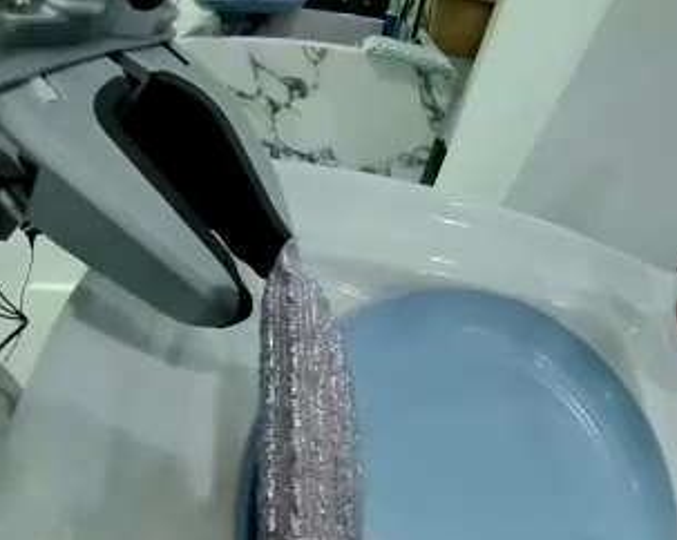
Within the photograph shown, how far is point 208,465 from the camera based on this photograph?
0.134 m

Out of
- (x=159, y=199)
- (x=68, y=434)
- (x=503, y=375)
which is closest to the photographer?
(x=159, y=199)

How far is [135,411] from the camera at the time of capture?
0.457 ft

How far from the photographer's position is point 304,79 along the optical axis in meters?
0.516

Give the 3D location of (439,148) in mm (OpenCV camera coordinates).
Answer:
(165, -209, 580)

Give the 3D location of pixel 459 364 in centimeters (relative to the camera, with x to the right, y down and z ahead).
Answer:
(7.1, 5.2, 18.6)

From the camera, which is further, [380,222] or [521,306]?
[380,222]

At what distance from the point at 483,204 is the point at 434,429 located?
177 mm

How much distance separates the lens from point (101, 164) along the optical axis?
3.24 inches

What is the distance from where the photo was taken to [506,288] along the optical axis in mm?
222

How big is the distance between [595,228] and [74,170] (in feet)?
1.267

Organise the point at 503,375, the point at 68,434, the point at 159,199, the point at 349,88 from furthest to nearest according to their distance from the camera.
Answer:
1. the point at 349,88
2. the point at 503,375
3. the point at 68,434
4. the point at 159,199

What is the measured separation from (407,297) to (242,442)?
0.382 feet

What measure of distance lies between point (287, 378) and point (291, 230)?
0.257 feet

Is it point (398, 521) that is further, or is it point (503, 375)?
point (503, 375)

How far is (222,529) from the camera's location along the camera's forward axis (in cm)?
11.5

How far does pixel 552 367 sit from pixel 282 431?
19.0 cm

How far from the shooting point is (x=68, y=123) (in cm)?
8.0

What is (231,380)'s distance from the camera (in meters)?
0.165

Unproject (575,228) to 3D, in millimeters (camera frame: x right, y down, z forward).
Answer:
(227, -53, 305)

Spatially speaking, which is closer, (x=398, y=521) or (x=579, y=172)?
(x=398, y=521)

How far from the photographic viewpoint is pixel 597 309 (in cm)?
22.4

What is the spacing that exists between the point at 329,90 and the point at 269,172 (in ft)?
1.437
